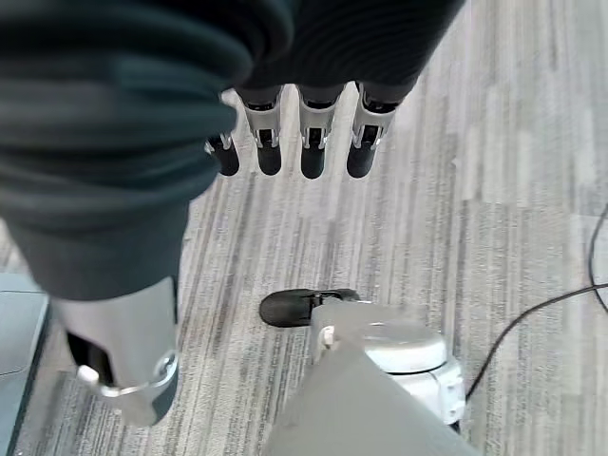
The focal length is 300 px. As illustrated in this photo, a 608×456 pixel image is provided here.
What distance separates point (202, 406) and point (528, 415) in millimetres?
584

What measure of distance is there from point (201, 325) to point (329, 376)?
1.414 feet

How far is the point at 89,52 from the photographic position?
40 millimetres

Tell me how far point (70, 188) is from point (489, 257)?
2.222ft

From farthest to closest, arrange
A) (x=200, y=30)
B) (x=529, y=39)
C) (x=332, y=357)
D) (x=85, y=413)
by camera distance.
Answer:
(x=529, y=39) → (x=85, y=413) → (x=332, y=357) → (x=200, y=30)

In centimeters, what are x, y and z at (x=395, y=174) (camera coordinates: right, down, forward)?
(21.5, -13.9, 61.1)

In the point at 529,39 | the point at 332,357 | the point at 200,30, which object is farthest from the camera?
the point at 529,39

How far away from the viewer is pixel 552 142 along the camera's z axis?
1.999 feet

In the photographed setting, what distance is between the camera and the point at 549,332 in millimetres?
555

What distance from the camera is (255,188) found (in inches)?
23.91

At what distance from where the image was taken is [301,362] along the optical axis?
0.543m

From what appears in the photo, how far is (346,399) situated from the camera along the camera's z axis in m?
0.156

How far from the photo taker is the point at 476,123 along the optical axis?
62.5 centimetres

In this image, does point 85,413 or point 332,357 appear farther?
point 85,413

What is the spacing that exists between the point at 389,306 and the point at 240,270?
288 millimetres

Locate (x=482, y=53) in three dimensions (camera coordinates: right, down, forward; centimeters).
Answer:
(41.5, -40.8, 65.0)

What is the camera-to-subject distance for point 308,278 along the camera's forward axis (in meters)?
0.573

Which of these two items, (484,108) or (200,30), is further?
(484,108)

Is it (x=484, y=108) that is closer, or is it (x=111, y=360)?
(x=111, y=360)

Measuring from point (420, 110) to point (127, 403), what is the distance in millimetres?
718

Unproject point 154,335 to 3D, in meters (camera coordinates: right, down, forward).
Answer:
(-0.030, 0.021, 0.067)

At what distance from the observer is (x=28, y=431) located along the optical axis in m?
0.528

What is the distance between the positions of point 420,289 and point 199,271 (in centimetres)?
42.3
